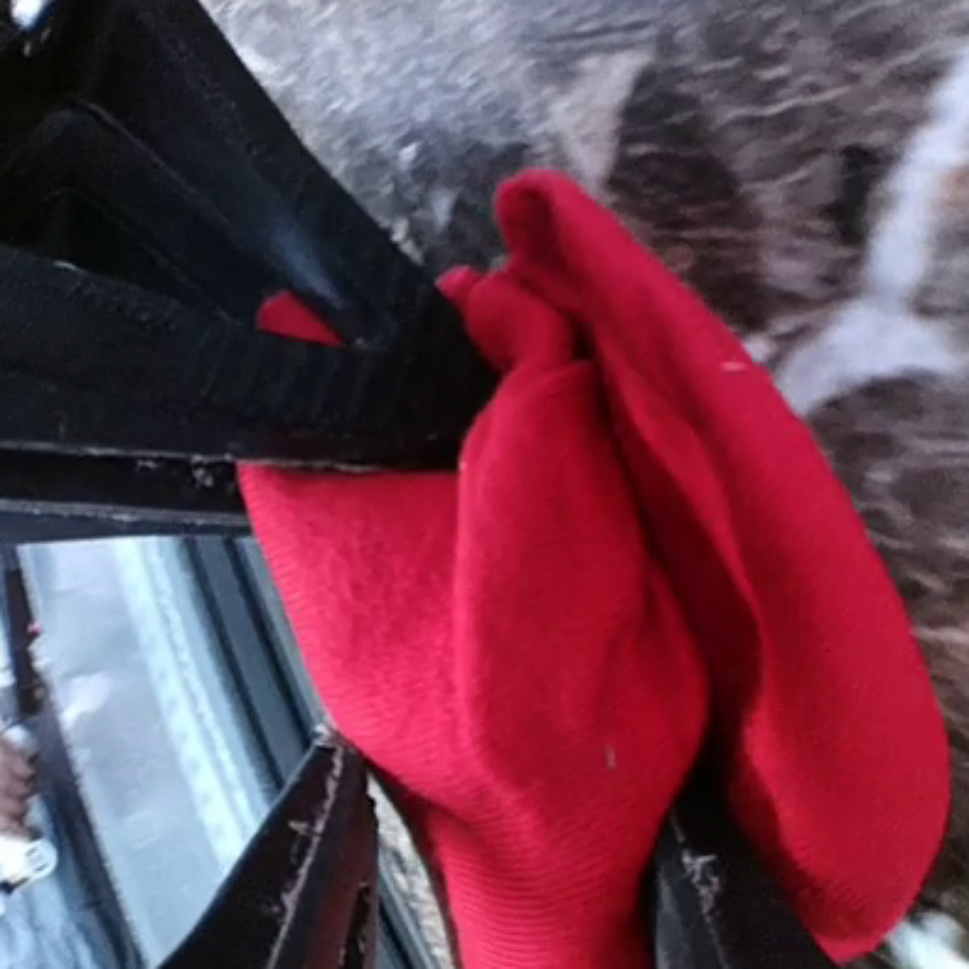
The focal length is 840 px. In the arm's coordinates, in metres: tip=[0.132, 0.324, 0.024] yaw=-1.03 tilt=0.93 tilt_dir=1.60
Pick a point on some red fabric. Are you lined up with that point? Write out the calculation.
Red fabric: at (640, 576)
Going straight down, the gripper lands at: (503, 782)
Gap right in the image ≈ 0.012 m
Gap up in the image ≈ 0.023 m
Image right, in the arm's axes = (cos(yaw), sin(yaw)) = (cos(-1.03), sin(-1.03)) = (0.515, -0.857)
Image up, in the arm's axes = (-sin(yaw), cos(yaw)) = (0.857, 0.515)
Move = gap right · image right + gap up · image up = 0.012 · (0.515, -0.857) + 0.023 · (0.857, 0.515) = (0.026, 0.002) m
Target = tip + move = (0.132, 0.324) + (0.026, 0.002) = (0.158, 0.326) m
Distance to move = √(0.026² + 0.002²) = 0.026 m
Lined up (within 0.02 m)? 0.026 ≥ 0.02, so no
